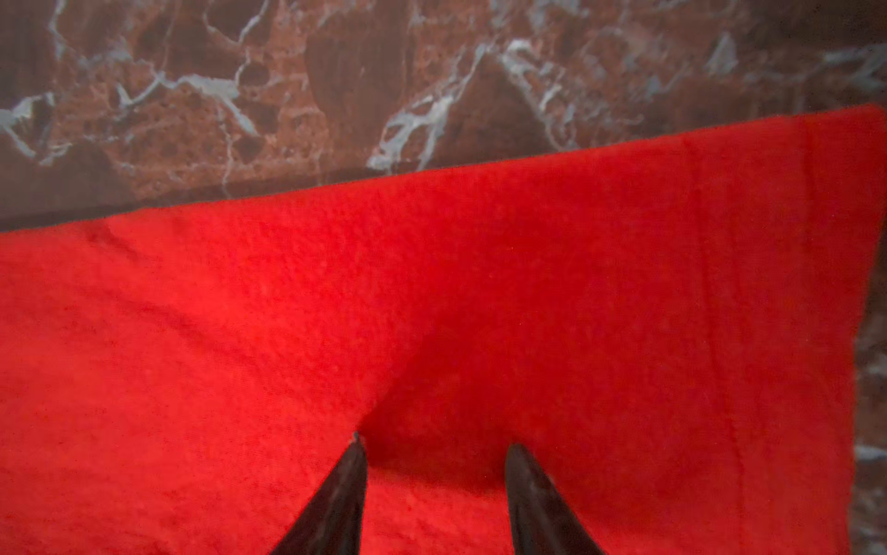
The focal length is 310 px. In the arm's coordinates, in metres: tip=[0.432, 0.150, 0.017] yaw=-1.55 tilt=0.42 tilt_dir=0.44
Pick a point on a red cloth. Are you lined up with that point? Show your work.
Red cloth: pixel (608, 307)
Going straight down, the gripper lands at: (430, 454)
Error right in the image ≈ 0.049 m
Error up in the image ≈ 0.044 m
Image right, in the arm's axes = (cos(yaw), sin(yaw)) = (cos(-1.55), sin(-1.55)) = (0.021, -1.000)
Image up, in the arm's axes = (-sin(yaw), cos(yaw)) = (1.000, 0.021)
Move = error right × image right + error up × image up = 0.049 × (0.021, -1.000) + 0.044 × (1.000, 0.021) = (0.045, -0.048) m
Goal = tip + move = (0.432, 0.150) + (0.045, -0.048) = (0.477, 0.102) m
Length of the move = √(0.045² + (-0.048)²) = 0.066 m
Lined up (within 0.02 m)? 0.066 ≥ 0.02, so no
